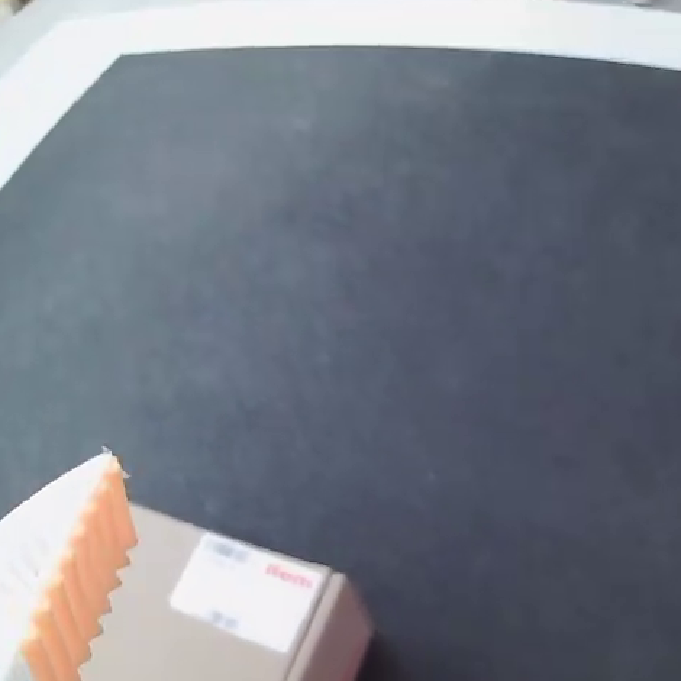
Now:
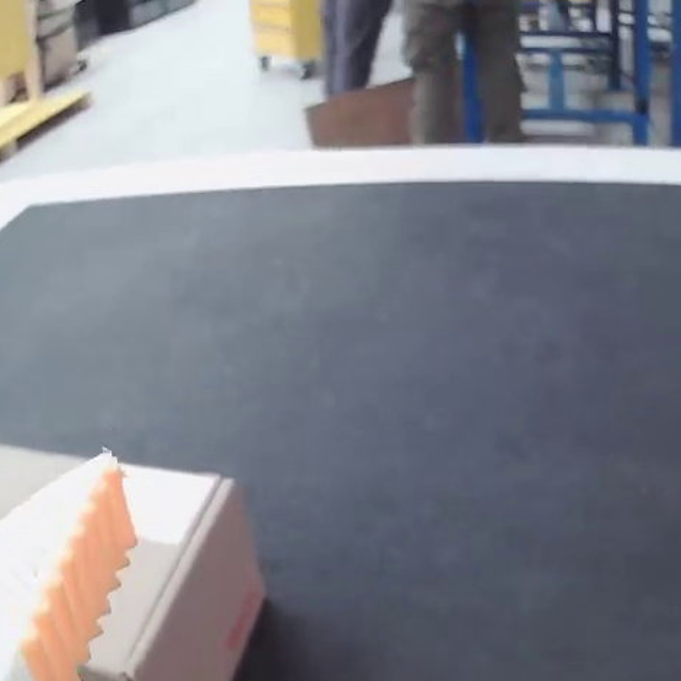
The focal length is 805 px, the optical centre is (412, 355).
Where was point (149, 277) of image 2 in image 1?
[253, 170]
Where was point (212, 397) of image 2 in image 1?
[321, 357]
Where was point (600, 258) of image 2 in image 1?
out of view
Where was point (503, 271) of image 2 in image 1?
[642, 203]
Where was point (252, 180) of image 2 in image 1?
[369, 35]
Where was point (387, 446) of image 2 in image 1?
[505, 448]
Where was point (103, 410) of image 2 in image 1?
[202, 364]
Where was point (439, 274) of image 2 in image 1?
[573, 199]
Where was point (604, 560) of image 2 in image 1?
out of view
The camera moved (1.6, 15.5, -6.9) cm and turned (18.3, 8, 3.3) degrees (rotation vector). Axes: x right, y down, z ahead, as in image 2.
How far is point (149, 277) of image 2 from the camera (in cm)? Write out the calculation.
Same point in image 1: (253, 170)
Lens distortion: too large to triangulate
Estimated depth ~ 80.8 cm
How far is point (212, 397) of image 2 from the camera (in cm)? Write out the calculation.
Same point in image 1: (321, 357)
Lens distortion: small
Corrected for the turn = (321, 357) rotated by (-18.3, -8, -3.3) degrees = (203, 637)
Disparity in y = 637 - 397 = 240 px
Pixels from centre = 637 - 355 = 282 px
Depth = (focal length * move down - pixels from centre * move ahead) / disparity = (805 * 15.5 - 282 * (-6.9)) / 240 = (12477.5 - (-1945.8)) / 240 = 14423.3 / 240 = 60.1 cm
